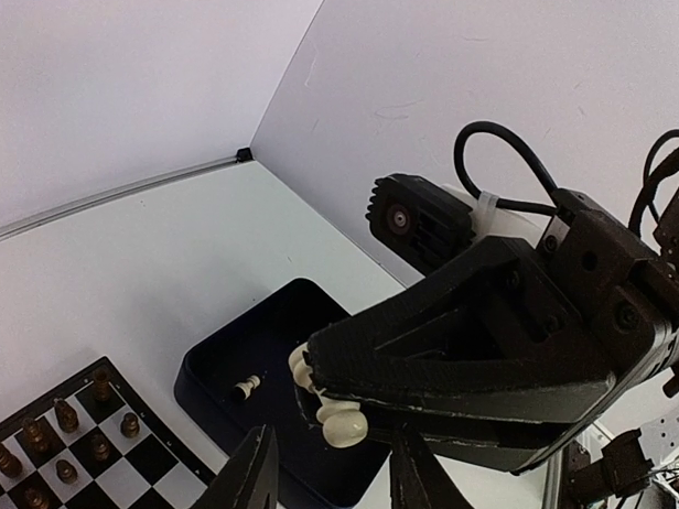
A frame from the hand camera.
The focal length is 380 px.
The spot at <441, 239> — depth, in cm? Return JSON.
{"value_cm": 16.5}
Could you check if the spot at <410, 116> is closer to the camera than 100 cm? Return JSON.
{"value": true}
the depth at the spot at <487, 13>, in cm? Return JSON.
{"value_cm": 42.2}
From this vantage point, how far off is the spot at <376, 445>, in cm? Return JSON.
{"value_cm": 33.9}
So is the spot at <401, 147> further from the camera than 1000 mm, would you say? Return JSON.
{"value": false}
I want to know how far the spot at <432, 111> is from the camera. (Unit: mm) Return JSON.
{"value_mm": 513}
